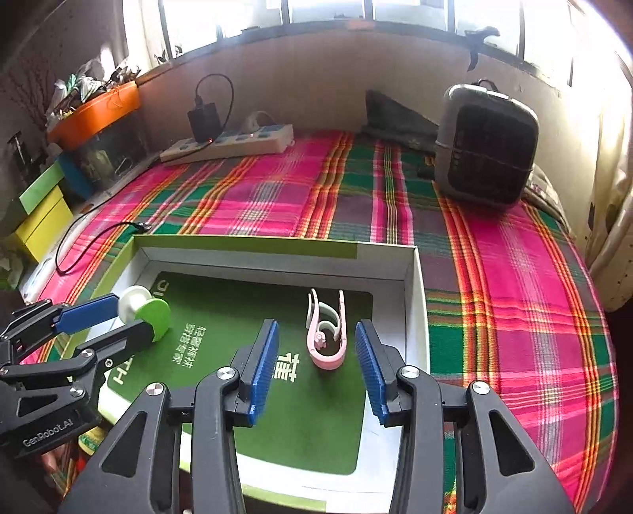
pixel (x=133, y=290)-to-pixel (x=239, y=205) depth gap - 4 inches
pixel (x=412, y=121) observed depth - 12 inches
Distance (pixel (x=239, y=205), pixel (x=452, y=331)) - 9 inches
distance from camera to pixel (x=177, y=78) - 13 inches
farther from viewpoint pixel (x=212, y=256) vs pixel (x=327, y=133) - Pixel (x=327, y=133)
